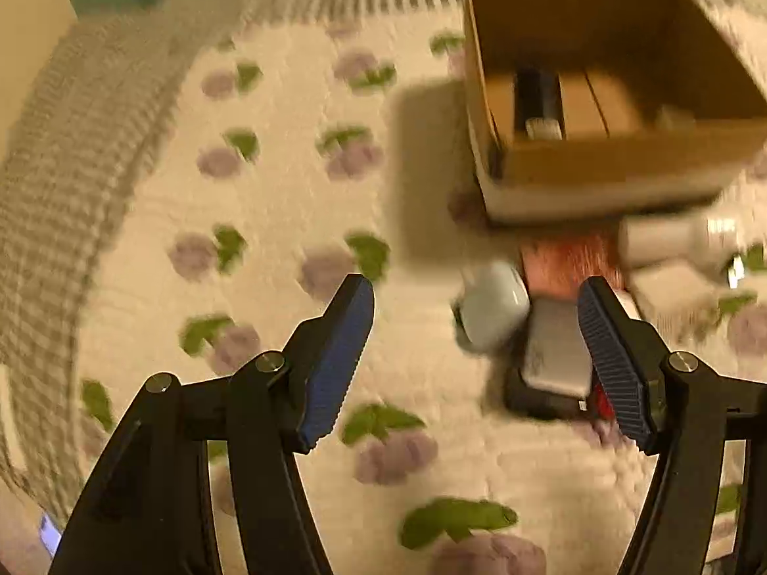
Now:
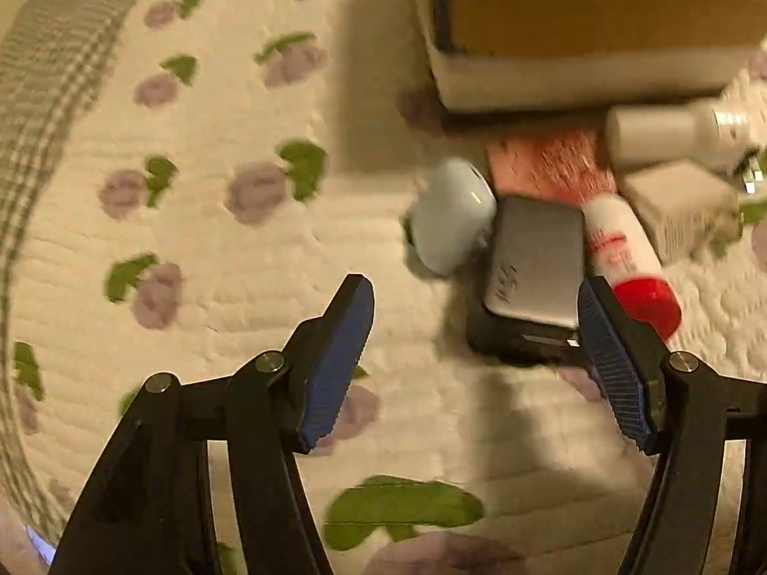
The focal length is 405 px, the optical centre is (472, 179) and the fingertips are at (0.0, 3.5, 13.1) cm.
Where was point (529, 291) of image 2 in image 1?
[553, 366]
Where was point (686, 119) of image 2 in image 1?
[683, 227]
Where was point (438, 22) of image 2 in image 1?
[491, 159]
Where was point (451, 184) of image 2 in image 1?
[496, 288]
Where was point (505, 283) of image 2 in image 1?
[535, 361]
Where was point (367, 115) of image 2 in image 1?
[421, 213]
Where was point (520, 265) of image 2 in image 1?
[546, 346]
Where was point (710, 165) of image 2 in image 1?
[702, 263]
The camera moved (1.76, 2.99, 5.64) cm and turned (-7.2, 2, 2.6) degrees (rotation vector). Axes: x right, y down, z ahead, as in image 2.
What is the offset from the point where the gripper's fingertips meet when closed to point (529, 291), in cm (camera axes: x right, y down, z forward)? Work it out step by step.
Match in image 1: (553, 366)
Lens distortion: too large to triangulate
Depth: about 14.8 cm
Right of the camera = (x - centre x) * depth / focal length = (529 - 472) * 14.8 / 405 = 2.1 cm
Down from the camera = (y - centre y) * depth / focal length = (291 - 179) * 14.8 / 405 = 4.1 cm
From the fingertips = (right, down, depth) - fingertips = (2.1, 4.1, 14.8) - (0.0, 3.5, 13.1) = (2.1, 0.6, 1.7) cm
Would closing now pinch that exact spot? maybe
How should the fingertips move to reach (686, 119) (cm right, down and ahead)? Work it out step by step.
Match in image 1: (683, 227)
Lens distortion: too large to triangulate
Depth: about 21.0 cm
Right of the camera: about 12.4 cm
Down from the camera: about -3.5 cm
From the fingertips = (right, down, depth) - fingertips = (12.4, -3.5, 21.0) - (0.0, 3.5, 13.1) = (12.4, -7.0, 7.9) cm
Would closing now pinch that exact spot? no
